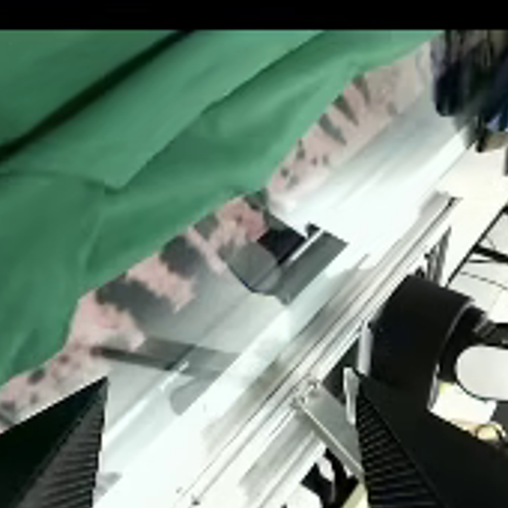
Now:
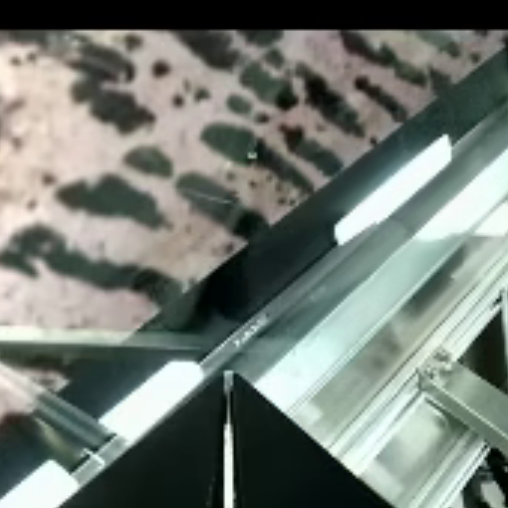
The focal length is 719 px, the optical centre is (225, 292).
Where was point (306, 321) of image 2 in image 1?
[217, 364]
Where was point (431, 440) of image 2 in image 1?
[290, 437]
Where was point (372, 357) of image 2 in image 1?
[259, 379]
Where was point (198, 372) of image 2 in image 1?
[132, 415]
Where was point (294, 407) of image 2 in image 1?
[198, 433]
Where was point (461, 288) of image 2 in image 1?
[333, 320]
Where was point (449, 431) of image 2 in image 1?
[304, 427]
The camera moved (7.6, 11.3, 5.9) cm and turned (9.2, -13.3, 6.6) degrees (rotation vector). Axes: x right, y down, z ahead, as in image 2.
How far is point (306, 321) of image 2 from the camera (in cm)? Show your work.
Same point in image 1: (217, 364)
Lens distortion: small
With the camera's turn undone = (217, 364) rotated by (-9.2, 13.3, -6.6) degrees = (405, 478)
Shift in y = 478 − 321 = 157 px
Pixels from centre = 478 − 292 = 186 px
Depth = (focal length × move down − pixels from centre × move ahead) / shift = (719 × 11.3 − 186 × 5.9) / 157 = (8124.7 − 1097.4) / 157 = 7027.3 / 157 = 44.8 cm
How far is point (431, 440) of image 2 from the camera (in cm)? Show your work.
Same point in image 1: (290, 437)
Lens distortion: small
With the camera's turn undone = (290, 437) rotated by (-9.2, 13.3, -6.6) degrees = (498, 554)
Shift in y = 554 − 440 = 114 px
Pixels from centre = 554 − 292 = 262 px
Depth = (focal length × move down − pixels from centre × move ahead) / shift = (719 × 11.3 − 262 × 5.9) / 114 = (8124.7 − 1545.8) / 114 = 6578.9 / 114 = 57.7 cm
